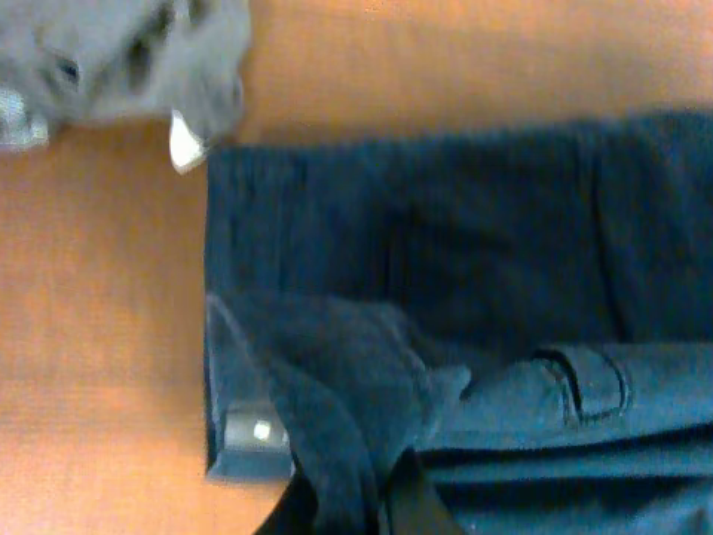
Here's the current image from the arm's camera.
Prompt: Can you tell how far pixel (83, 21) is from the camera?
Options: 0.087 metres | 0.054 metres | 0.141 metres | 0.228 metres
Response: 0.228 metres

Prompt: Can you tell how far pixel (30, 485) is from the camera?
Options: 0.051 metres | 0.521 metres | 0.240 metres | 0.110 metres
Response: 0.240 metres

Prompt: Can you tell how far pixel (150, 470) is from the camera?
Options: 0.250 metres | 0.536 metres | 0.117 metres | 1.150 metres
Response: 0.250 metres

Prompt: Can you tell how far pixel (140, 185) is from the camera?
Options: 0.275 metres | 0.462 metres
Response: 0.275 metres

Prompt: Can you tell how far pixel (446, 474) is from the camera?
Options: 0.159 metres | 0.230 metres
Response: 0.230 metres

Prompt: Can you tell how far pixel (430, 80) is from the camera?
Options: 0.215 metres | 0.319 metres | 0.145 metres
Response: 0.319 metres

